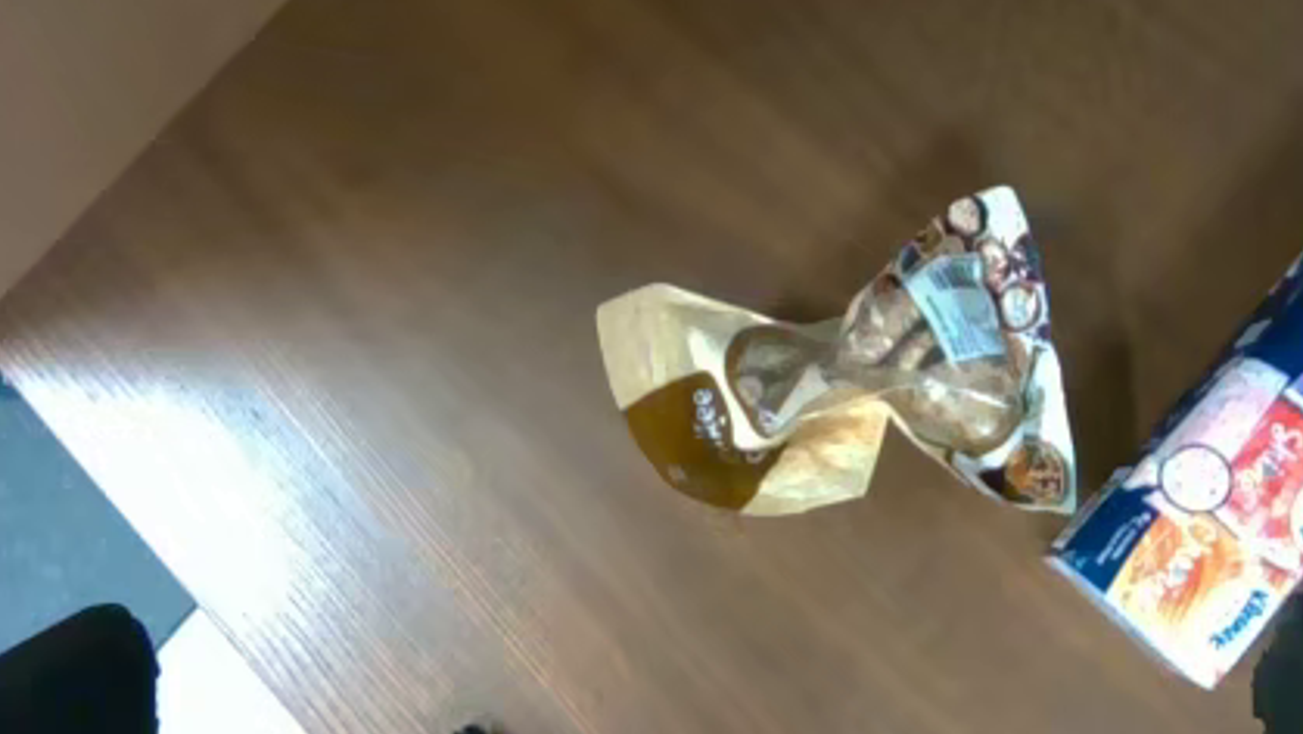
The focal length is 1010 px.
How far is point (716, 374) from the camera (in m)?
0.444
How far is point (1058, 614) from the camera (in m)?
0.452
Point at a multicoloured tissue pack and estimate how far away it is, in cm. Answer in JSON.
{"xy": [1220, 517], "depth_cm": 39.5}
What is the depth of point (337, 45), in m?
0.565
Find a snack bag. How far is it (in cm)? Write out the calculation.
Location: (763, 399)
Edge pixels: (647, 458), (1048, 345)
Size in the image = √((1048 - 647)² + (458 - 345)²) = 417 px
Actual size ≈ 18.0 cm
Depth = focal length · actual size / size in the image = 1010 · 18.0 / 417 = 43.6 cm
